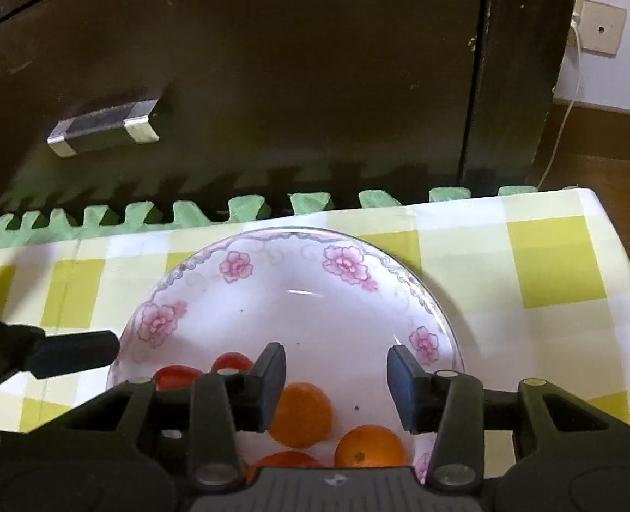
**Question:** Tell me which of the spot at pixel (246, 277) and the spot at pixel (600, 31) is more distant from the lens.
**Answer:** The spot at pixel (600, 31)

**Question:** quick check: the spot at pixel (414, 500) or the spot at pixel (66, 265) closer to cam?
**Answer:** The spot at pixel (414, 500)

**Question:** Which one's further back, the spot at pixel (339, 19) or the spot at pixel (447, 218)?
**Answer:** The spot at pixel (447, 218)

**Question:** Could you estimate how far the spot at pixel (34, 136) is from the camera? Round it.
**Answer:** 25 cm

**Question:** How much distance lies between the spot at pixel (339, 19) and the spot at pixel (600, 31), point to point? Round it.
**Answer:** 58 cm

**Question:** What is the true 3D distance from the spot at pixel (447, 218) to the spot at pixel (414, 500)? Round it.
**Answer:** 21 cm

